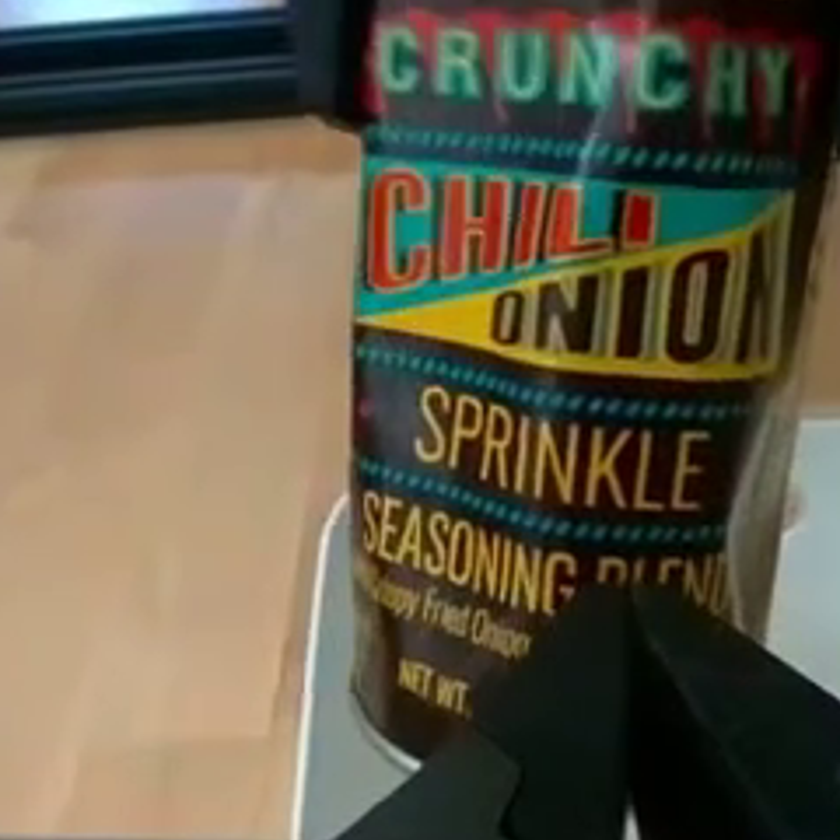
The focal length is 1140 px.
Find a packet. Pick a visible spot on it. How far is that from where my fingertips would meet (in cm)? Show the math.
Where the fingertips would meet: pixel (588, 636), depth ≈ 11.0 cm
Packet: pixel (607, 8), depth ≈ 9.5 cm
Ahead = object depth - fingertip depth = 9.5 - 11.0 = -1.5 cm
Right of the fingertips ≈ 0.0 cm
Down from the fingertips ≈ -5.5 cm
Total distance = sqrt(ahead^2 + right^2 + down^2) = sqrt((-1.5)^2 + 0.0^2 + (-5.5)^2) = 5.7 cm
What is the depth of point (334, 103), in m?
0.112
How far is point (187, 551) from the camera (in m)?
0.324
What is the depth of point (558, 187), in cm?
10.1
